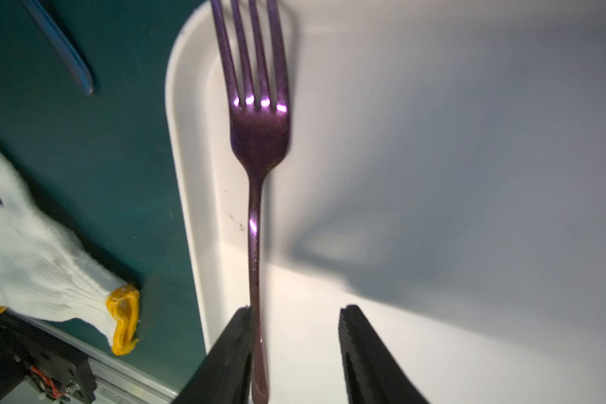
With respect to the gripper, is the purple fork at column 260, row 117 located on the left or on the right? left
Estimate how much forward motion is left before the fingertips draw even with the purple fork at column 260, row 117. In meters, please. approx. 0.027 meters
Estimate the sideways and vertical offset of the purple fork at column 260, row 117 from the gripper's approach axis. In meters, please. left 0.017 meters, then up 0.071 meters
